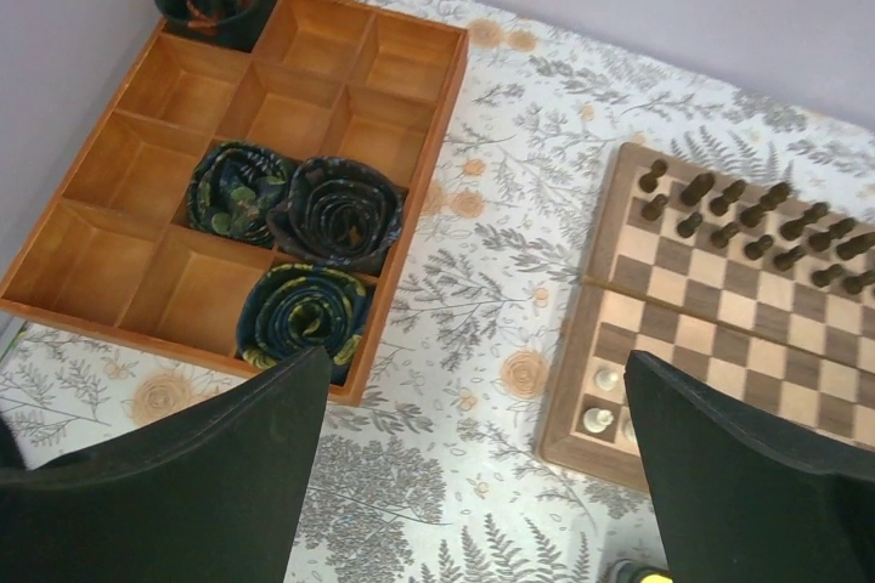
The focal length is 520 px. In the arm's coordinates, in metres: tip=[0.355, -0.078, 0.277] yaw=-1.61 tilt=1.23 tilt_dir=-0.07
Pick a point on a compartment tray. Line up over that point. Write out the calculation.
Compartment tray: pixel (91, 261)
Going straight down, the gripper lands at: (447, 443)
Offset right in the image: about -0.291 m
Offset up in the image: about 0.136 m
Image right, in the arm's axes = (cos(yaw), sin(yaw)) = (cos(-1.61), sin(-1.61)) = (-0.039, -0.999)
Image up, in the arm's axes = (-sin(yaw), cos(yaw)) = (0.999, -0.039)
Move = offset right * image right + offset up * image up = -0.291 * (-0.039, -0.999) + 0.136 * (0.999, -0.039) = (0.147, 0.285) m
New position = tip + move = (0.355, -0.078) + (0.147, 0.285) = (0.502, 0.207) m
Distance to move = sqrt(0.147^2 + 0.285^2) = 0.321 m
Lined up to begin with (within 0.02 m)? 0.321 >= 0.02, so no
